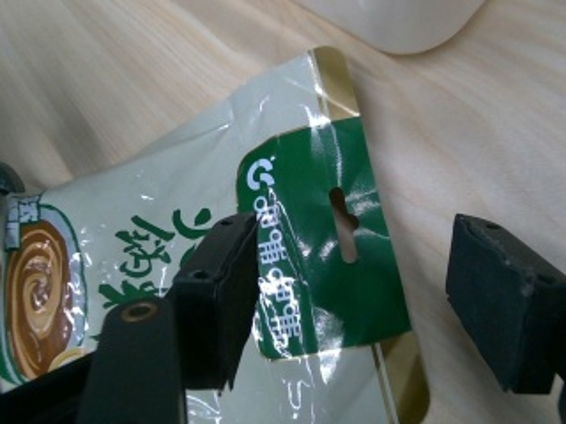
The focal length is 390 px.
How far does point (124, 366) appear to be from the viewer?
5.5 cm

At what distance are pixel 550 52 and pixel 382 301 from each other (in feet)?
0.333

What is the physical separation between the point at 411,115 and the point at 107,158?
13.9 cm

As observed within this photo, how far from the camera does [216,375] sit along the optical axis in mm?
73

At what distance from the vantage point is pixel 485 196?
119mm

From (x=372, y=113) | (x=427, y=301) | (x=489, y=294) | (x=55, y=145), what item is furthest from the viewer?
(x=55, y=145)

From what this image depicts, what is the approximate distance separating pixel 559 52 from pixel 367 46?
0.067 meters

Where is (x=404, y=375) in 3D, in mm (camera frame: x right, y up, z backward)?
(36, -49, -112)

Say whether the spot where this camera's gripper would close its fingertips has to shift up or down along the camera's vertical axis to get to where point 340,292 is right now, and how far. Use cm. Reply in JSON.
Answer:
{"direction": "down", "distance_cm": 1.9}

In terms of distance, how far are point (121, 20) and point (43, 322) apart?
0.153 m

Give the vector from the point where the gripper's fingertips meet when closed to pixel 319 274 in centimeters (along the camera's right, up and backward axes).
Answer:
(-0.7, -1.4, -1.2)

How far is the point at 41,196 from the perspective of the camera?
0.542ft

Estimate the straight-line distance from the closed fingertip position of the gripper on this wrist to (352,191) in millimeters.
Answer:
19

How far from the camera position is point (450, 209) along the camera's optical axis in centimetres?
12.3

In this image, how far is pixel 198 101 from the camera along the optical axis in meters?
0.175

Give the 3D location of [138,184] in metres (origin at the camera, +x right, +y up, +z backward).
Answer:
(-0.056, 0.011, -0.157)

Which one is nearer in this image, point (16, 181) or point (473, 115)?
point (473, 115)

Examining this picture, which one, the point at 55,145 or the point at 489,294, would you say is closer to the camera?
the point at 489,294

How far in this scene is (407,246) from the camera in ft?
0.410

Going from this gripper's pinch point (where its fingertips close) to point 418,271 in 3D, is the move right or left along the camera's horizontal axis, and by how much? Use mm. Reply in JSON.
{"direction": "right", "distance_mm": 26}

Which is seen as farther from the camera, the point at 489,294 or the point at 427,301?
the point at 427,301

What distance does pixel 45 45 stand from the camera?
228 millimetres

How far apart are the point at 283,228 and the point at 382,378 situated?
56mm

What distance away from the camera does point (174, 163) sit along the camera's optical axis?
6.20 inches

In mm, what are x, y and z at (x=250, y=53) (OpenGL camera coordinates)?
(-14, 69, -170)

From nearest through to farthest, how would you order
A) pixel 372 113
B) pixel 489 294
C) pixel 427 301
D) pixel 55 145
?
pixel 489 294, pixel 427 301, pixel 372 113, pixel 55 145
